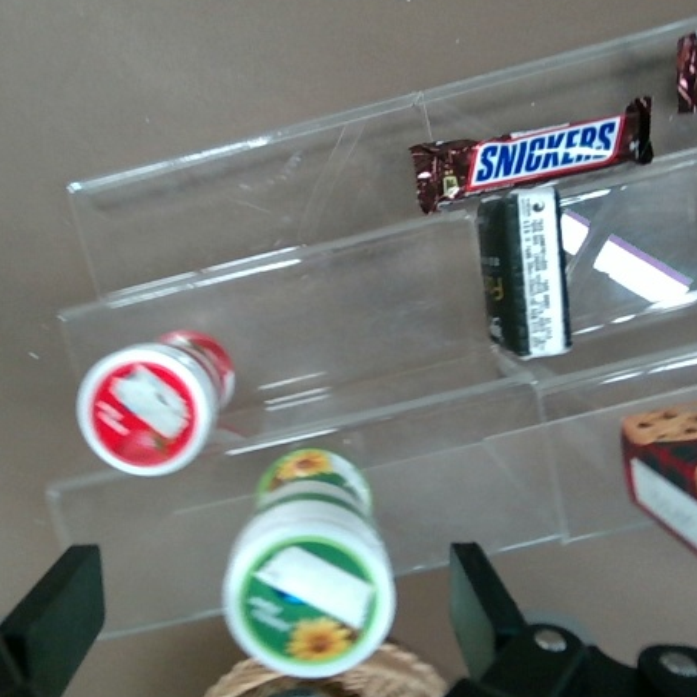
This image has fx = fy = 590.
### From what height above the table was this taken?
0.409 metres.

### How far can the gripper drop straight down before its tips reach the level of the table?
0.263 metres.

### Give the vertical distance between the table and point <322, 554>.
0.234 metres.

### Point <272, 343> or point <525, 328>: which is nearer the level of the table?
Point <272, 343>.

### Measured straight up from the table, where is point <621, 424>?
0.149 metres.

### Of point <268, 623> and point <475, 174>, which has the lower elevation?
Point <475, 174>.

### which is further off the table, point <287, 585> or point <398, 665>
Point <287, 585>.

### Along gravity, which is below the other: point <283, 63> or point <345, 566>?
Point <283, 63>.

